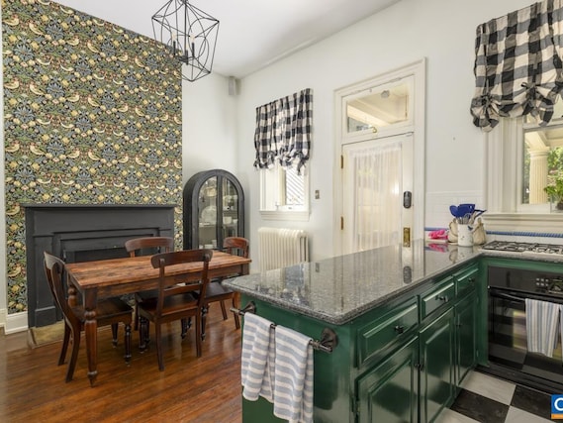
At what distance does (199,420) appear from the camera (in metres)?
1.80

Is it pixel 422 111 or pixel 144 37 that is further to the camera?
pixel 144 37

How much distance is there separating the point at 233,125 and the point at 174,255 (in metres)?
3.24

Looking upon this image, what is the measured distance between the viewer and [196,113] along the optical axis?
4.60 m

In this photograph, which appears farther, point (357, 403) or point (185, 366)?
point (185, 366)

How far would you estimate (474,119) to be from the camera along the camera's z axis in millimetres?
2541

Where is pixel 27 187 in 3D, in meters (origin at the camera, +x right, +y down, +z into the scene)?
(-2.43, -0.23, 3.11)

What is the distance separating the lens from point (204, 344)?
276 centimetres

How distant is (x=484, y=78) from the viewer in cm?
247

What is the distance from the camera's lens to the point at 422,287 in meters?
1.45

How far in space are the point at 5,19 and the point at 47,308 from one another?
2738mm

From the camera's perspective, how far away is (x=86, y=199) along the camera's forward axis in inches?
136

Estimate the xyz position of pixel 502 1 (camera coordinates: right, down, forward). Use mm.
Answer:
(1761, -1672, 2445)

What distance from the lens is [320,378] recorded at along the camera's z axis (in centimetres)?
110

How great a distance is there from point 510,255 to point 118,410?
8.54ft

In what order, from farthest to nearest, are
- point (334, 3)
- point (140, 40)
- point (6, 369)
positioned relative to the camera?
1. point (140, 40)
2. point (334, 3)
3. point (6, 369)

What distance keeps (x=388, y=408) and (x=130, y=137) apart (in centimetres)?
373

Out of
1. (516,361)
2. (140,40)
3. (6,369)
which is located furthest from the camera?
(140,40)

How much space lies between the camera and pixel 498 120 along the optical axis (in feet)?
8.04

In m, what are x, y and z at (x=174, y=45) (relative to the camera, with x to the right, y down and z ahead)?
(-0.68, -1.07, 2.05)

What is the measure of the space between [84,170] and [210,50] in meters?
2.10

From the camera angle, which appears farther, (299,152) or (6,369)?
(299,152)

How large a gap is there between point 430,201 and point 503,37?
139 centimetres
